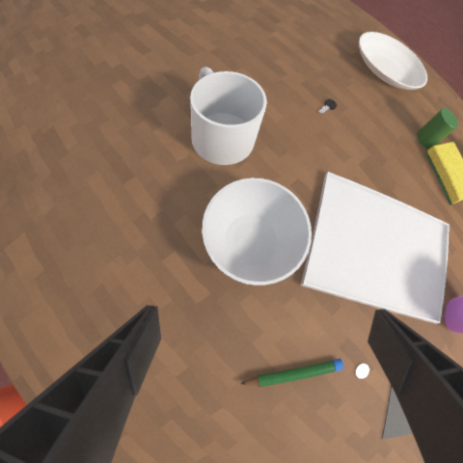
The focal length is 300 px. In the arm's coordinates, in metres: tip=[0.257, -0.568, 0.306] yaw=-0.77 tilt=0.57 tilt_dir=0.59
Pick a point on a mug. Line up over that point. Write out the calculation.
Mug: pixel (226, 107)
Where the gripper would land: (223, 318)
Offset right in the image ≈ -0.011 m
Offset up in the image ≈ 0.260 m
Image right, in the arm's axes = (cos(yaw), sin(yaw)) = (cos(-0.77), sin(-0.77)) = (0.718, -0.696)
Image up, in the arm's axes = (-sin(yaw), cos(yaw)) = (0.696, 0.718)
Move = offset right × image right + offset up × image up = -0.011 × (0.718, -0.696) + 0.260 × (0.696, 0.718) = (0.173, 0.194) m
New position = tip + move = (0.257, -0.568) + (0.173, 0.194) = (0.430, -0.374) m
Length of the move = √(0.173² + 0.194²) = 0.260 m
Already lined up (within 0.02 m)? 0.260 ≥ 0.02, so no
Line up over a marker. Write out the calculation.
Marker: pixel (295, 373)
Where the gripper would land: (223, 318)
Offset right in the image ≈ 0.078 m
Offset up in the image ≈ -0.058 m
Image right, in the arm's axes = (cos(yaw), sin(yaw)) = (cos(-0.77), sin(-0.77)) = (0.718, -0.696)
Image up, in the arm's axes = (-sin(yaw), cos(yaw)) = (0.696, 0.718)
Move = offset right × image right + offset up × image up = 0.078 × (0.718, -0.696) + (-0.058) × (0.696, 0.718) = (0.016, -0.096) m
New position = tip + move = (0.257, -0.568) + (0.016, -0.096) = (0.273, -0.664) m
Length of the move = √(0.016² + (-0.096)²) = 0.097 m
Already lined up (within 0.02 m)? 0.097 ≥ 0.02, so no
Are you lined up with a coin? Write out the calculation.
Coin: pixel (362, 370)
Where the gripper would land: (223, 318)
Offset right in the image ≈ 0.166 m
Offset up in the image ≈ -0.065 m
Image right, in the arm's axes = (cos(yaw), sin(yaw)) = (cos(-0.77), sin(-0.77)) = (0.718, -0.696)
Image up, in the arm's axes = (-sin(yaw), cos(yaw)) = (0.696, 0.718)
Move = offset right × image right + offset up × image up = 0.166 × (0.718, -0.696) + (-0.065) × (0.696, 0.718) = (0.074, -0.162) m
New position = tip + move = (0.257, -0.568) + (0.074, -0.162) = (0.331, -0.730) m
Length of the move = √(0.074² + (-0.162)²) = 0.178 m
Lined up (within 0.02 m)? 0.178 ≥ 0.02, so no
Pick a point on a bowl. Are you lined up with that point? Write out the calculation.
Bowl: pixel (257, 231)
Where the gripper would land: (223, 318)
Offset right in the image ≈ 0.033 m
Offset up in the image ≈ 0.098 m
Image right, in the arm's axes = (cos(yaw), sin(yaw)) = (cos(-0.77), sin(-0.77)) = (0.718, -0.696)
Image up, in the arm's axes = (-sin(yaw), cos(yaw)) = (0.696, 0.718)
Move = offset right × image right + offset up × image up = 0.033 × (0.718, -0.696) + 0.098 × (0.696, 0.718) = (0.092, 0.047) m
New position = tip + move = (0.257, -0.568) + (0.092, 0.047) = (0.349, -0.521) m
Length of the move = √(0.092² + 0.047²) = 0.103 m
Lined up (within 0.02 m)? 0.103 ≥ 0.02, so no
